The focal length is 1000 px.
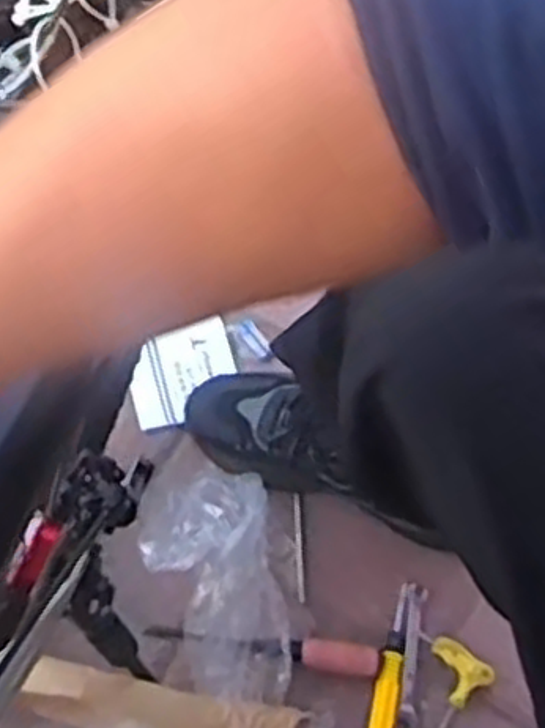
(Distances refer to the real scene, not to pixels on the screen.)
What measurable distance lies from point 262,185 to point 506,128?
5.6 cm

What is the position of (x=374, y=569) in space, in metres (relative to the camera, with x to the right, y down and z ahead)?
(0.089, 0.182, 0.922)

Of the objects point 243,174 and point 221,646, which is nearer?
point 243,174

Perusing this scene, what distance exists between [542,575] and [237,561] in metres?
0.388

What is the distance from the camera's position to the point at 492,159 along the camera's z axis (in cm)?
22.6

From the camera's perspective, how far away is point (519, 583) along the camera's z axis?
0.491 meters

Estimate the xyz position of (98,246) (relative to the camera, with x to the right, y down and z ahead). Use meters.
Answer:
(-0.043, -0.029, 0.242)

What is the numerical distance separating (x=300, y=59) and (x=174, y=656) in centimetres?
73.4

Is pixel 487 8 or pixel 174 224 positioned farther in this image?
pixel 174 224

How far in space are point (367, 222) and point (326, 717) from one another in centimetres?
70.4

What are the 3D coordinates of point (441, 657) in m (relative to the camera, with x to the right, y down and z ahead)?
(0.142, 0.247, 0.884)

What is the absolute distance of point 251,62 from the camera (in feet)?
0.733

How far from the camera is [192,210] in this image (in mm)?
238

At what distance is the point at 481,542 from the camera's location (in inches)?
19.57

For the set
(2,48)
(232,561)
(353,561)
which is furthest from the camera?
(2,48)

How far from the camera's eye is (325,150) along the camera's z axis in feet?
0.755

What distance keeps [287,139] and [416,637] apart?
2.402ft

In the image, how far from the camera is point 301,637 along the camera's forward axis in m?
0.882

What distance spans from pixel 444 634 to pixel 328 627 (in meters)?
0.100

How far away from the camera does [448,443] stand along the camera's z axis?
47.1 centimetres

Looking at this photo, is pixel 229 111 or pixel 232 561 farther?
pixel 232 561

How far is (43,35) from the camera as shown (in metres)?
0.912

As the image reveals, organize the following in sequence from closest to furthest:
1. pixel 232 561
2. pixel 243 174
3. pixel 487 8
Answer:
pixel 487 8 < pixel 243 174 < pixel 232 561
